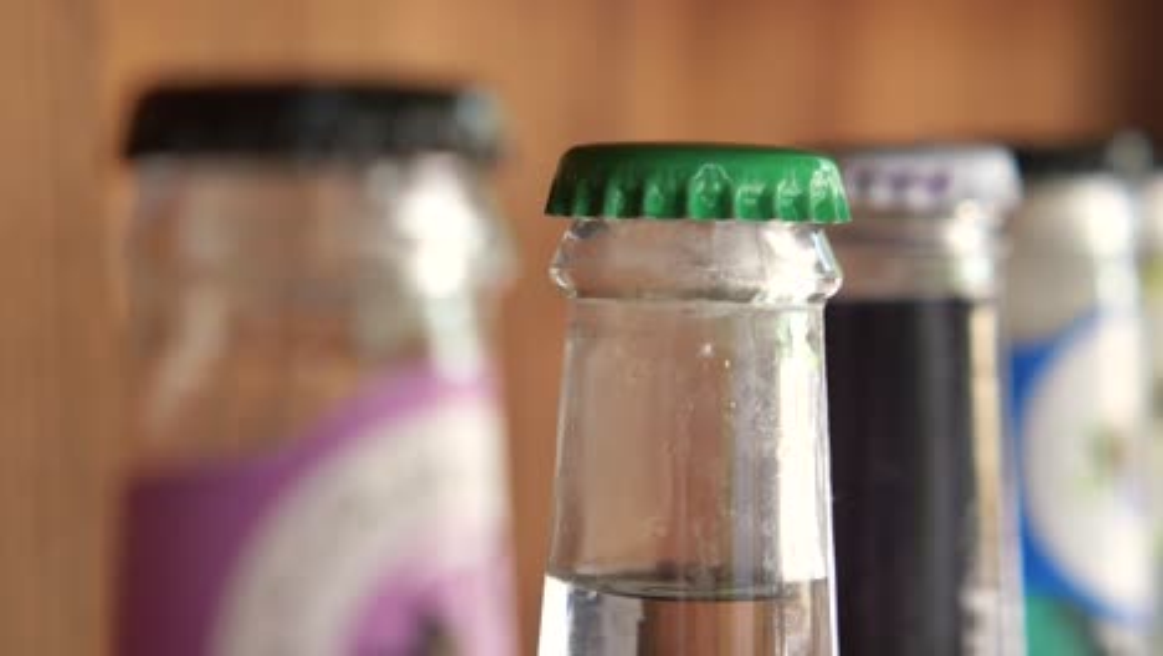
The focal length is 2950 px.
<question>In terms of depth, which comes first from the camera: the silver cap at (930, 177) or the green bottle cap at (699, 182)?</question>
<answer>I'd say the green bottle cap.</answer>
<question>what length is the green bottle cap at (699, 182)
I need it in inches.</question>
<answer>I make the green bottle cap at (699, 182) about 1.3 inches.</answer>
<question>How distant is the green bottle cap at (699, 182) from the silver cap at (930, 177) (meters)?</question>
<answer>About 0.094 meters, straight-line.</answer>
